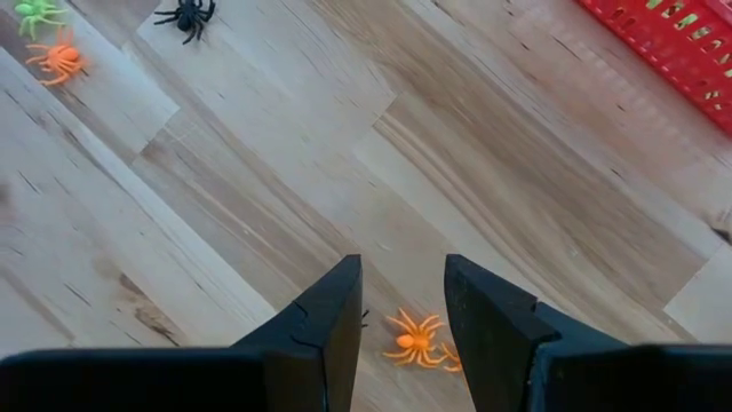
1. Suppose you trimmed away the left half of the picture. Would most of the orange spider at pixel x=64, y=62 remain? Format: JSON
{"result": "no"}
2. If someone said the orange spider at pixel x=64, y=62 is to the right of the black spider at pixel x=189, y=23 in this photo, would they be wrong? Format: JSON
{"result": "yes"}
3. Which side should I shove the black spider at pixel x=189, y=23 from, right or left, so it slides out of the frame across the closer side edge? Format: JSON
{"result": "right"}
